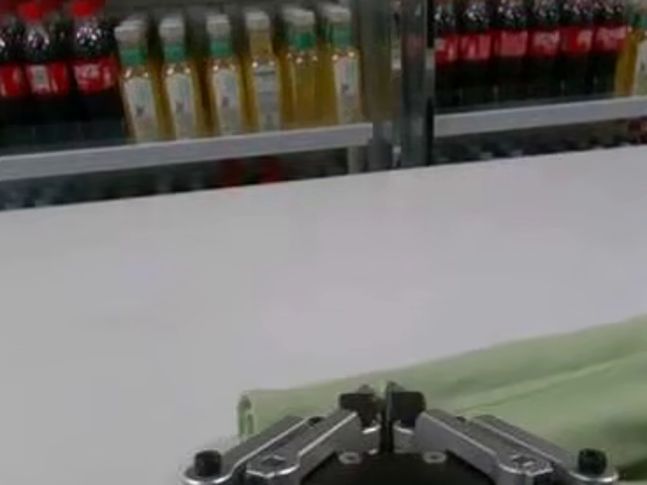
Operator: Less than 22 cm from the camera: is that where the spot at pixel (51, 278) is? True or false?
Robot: false
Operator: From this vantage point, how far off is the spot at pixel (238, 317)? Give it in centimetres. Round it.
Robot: 34
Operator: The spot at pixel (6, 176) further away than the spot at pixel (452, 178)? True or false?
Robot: true
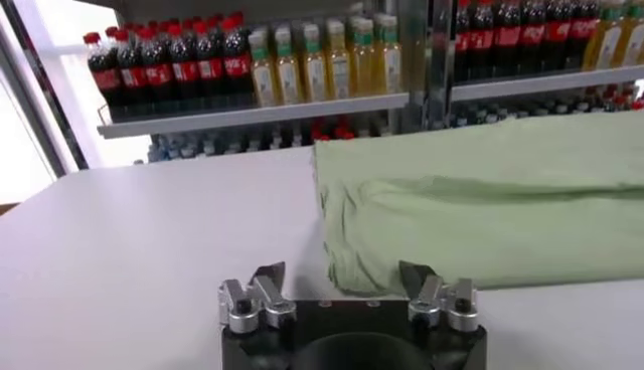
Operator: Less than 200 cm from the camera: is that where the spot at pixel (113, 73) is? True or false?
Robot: true
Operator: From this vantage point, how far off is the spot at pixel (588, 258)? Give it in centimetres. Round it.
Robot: 23
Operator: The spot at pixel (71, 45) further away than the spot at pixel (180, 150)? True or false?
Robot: true
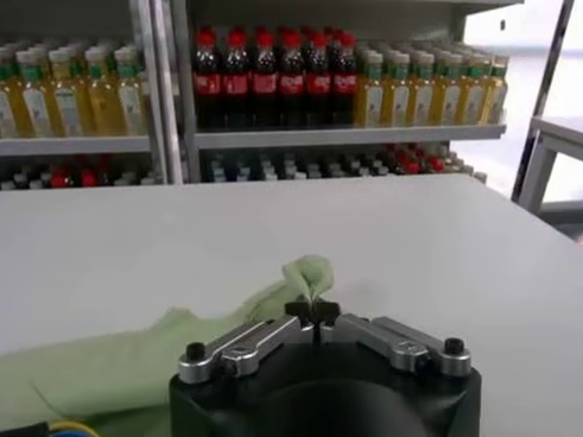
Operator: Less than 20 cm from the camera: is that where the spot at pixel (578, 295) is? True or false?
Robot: false
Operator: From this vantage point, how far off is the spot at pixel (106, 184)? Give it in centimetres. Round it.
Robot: 109
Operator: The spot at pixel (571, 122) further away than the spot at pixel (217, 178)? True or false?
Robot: false
